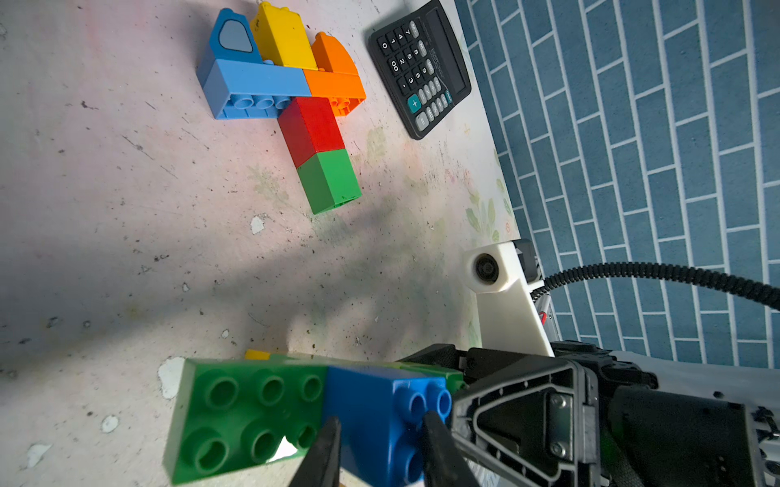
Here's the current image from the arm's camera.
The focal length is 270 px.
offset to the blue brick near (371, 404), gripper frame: Left: 0.3 cm / up: 0.5 cm / forward: 0.0 cm
